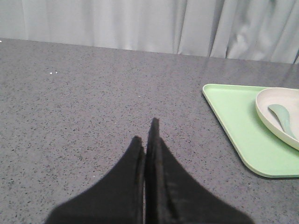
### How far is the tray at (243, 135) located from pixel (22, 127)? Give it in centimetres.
~37.8 centimeters

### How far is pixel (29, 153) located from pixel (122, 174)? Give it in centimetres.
~29.8 centimeters

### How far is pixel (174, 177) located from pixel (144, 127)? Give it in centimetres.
~32.7 centimeters

